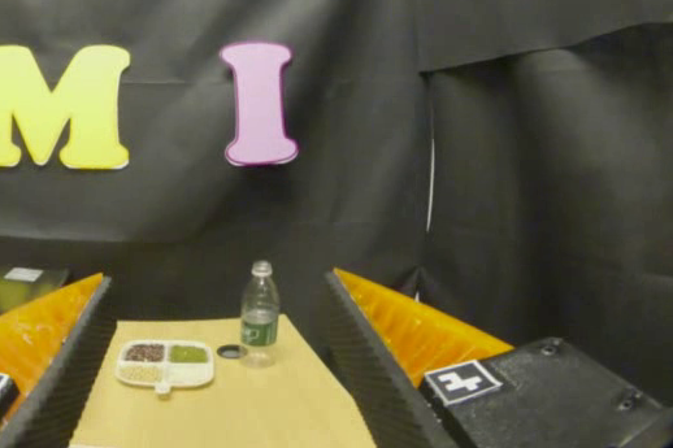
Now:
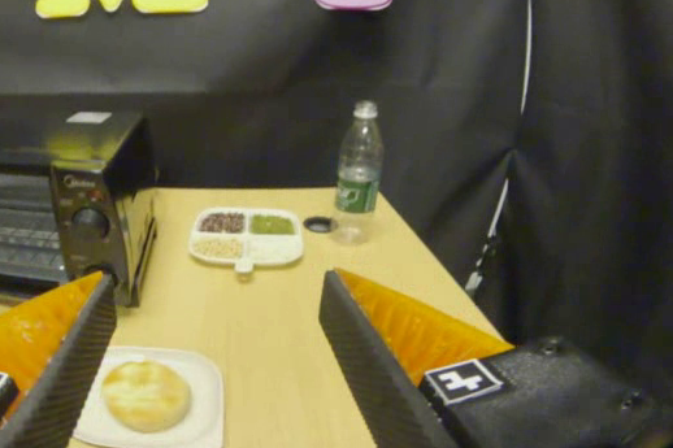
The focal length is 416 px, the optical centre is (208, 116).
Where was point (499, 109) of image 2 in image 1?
[402, 236]
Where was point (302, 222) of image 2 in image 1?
[214, 350]
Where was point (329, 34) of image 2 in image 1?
[239, 186]
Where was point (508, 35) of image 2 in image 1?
[412, 167]
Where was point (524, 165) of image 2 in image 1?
[430, 279]
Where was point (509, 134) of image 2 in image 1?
[415, 254]
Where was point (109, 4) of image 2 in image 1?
[39, 158]
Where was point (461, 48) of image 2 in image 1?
[365, 185]
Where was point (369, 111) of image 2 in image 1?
[265, 270]
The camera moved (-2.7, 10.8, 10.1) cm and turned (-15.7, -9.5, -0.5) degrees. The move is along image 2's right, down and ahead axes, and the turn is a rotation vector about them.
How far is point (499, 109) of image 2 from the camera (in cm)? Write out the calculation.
Same point in image 1: (402, 236)
Lens distortion: too large to triangulate
Depth by eye ~ 77.8 cm
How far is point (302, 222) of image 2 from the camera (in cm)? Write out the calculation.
Same point in image 1: (214, 350)
Lens distortion: too large to triangulate
Depth by eye ~ 63.2 cm
